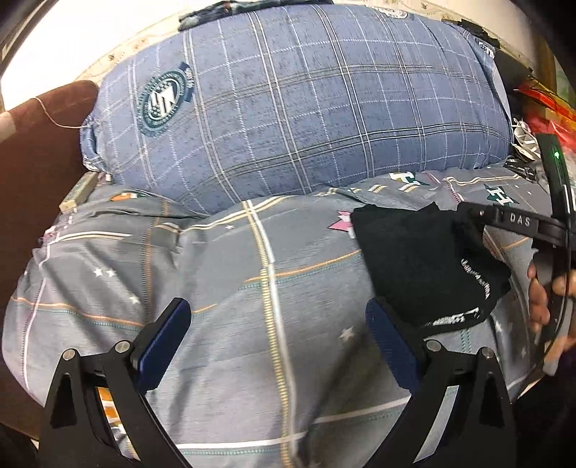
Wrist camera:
The big blue plaid pillow at x=306, y=119 lies at a distance from the bed at x=223, y=324 of about 38.4 centimetres.
The point at x=387, y=142 lies at a distance from the point at x=467, y=253 of about 29.6 centimetres.
The point at x=225, y=356 lies at a distance from the point at x=167, y=281 of about 18.3 centimetres.
The point at x=401, y=358 lies at a distance from the point at x=269, y=148 of about 41.3 centimetres.
The depth of the bed at x=223, y=324 is 25.8 centimetres.
In this image, the depth of the big blue plaid pillow at x=306, y=119 is roughly 38.9 centimetres.
Measured from the camera, the closer of the point at x=225, y=356 and the point at x=104, y=136 is the point at x=225, y=356.
